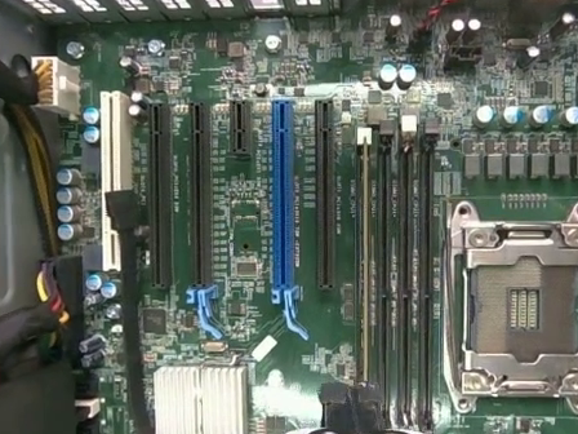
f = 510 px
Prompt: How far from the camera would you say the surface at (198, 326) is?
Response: 10.2 inches, roughly.

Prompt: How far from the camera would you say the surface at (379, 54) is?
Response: 9.7 inches, roughly.

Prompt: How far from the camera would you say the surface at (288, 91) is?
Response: 10.0 inches, roughly.

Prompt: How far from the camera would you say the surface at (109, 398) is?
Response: 10.4 inches, roughly.

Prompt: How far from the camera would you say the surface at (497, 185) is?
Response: 9.5 inches, roughly.

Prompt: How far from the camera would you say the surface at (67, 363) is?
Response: 9.7 inches, roughly.

